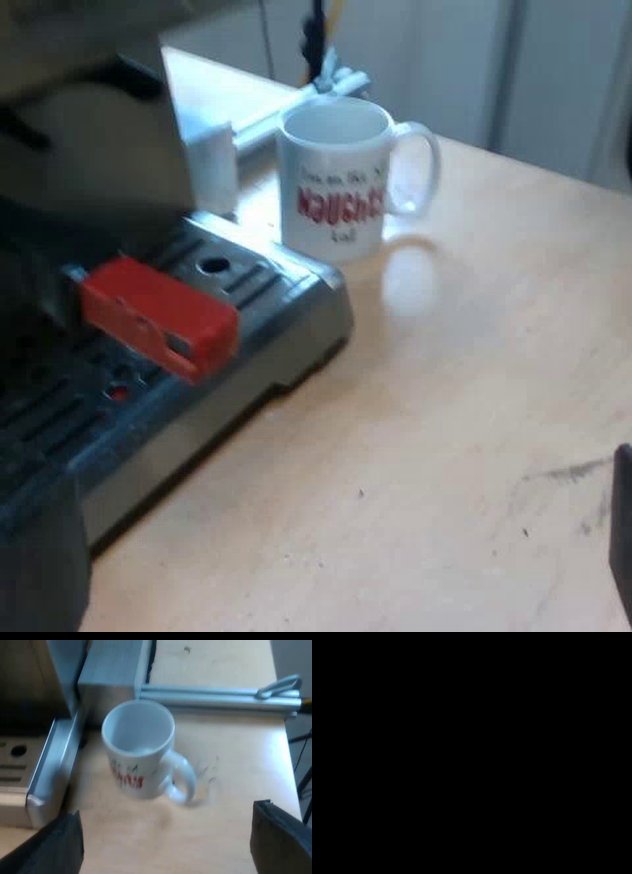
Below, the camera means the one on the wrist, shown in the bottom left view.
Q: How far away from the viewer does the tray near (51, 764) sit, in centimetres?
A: about 35.7 centimetres
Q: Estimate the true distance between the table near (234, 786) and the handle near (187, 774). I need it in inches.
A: about 4.3 inches
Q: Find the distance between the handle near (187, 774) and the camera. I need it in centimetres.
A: about 31.6 centimetres
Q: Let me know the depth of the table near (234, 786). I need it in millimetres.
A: about 398 millimetres
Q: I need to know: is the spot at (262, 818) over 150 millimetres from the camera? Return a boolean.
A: false
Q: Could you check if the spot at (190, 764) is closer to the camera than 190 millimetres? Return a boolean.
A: false
